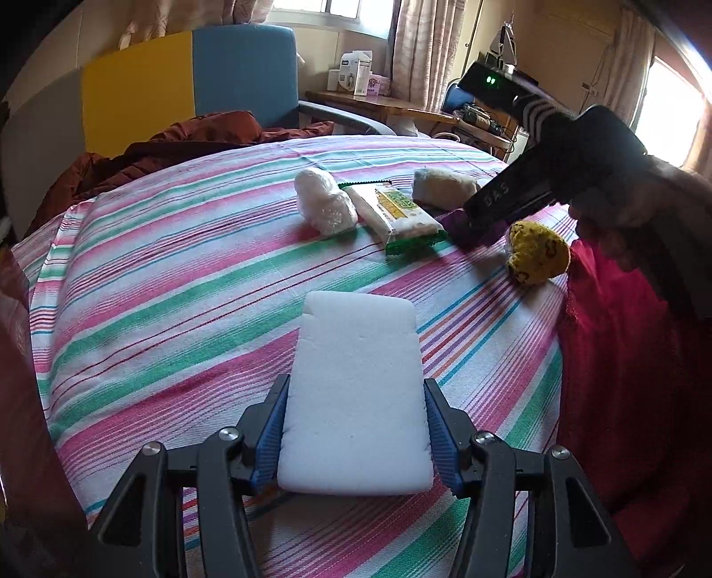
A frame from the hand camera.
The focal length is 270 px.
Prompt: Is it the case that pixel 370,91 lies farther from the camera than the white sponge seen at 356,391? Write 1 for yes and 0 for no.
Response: 1

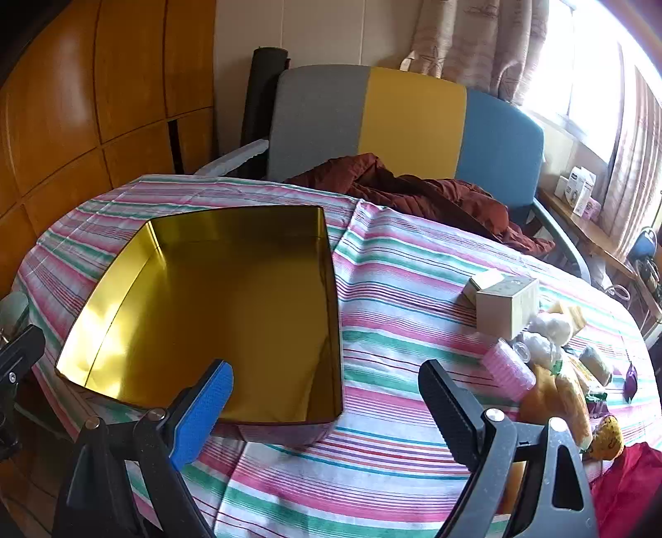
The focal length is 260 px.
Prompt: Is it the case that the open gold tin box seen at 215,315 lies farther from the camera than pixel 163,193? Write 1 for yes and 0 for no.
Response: 0

